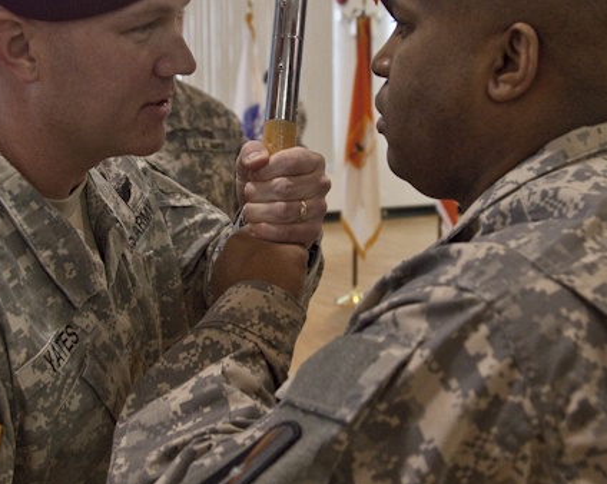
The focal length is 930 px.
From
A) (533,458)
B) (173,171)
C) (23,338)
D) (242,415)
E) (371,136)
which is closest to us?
(533,458)

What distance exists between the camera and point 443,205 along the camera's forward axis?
6.66 m

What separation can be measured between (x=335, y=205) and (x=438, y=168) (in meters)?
10.1

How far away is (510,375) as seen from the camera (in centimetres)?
79

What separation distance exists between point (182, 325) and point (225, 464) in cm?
71

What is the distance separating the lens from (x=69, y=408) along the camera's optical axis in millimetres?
1151

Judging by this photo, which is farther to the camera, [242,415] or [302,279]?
[302,279]

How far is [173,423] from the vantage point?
957 millimetres

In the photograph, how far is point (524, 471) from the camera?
2.59ft

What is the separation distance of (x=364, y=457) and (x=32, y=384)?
1.58 feet

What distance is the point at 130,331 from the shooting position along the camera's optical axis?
136 cm

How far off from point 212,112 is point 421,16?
89.0 inches

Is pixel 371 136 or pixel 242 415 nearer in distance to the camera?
pixel 242 415

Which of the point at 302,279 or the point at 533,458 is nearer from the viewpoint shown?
the point at 533,458

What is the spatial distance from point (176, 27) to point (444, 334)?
2.39ft

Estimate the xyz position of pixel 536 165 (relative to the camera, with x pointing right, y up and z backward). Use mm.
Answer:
(241, 79, -957)

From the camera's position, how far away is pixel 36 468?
112 cm

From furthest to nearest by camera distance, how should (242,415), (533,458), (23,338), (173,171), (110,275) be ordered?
1. (173,171)
2. (110,275)
3. (23,338)
4. (242,415)
5. (533,458)

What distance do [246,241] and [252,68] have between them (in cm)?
650

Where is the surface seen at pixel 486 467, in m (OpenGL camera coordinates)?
(0.16, -0.19, -0.79)

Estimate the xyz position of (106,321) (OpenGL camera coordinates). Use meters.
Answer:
(-0.27, -0.11, -1.27)

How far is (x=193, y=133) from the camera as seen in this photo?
124 inches

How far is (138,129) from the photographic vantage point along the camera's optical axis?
131 cm
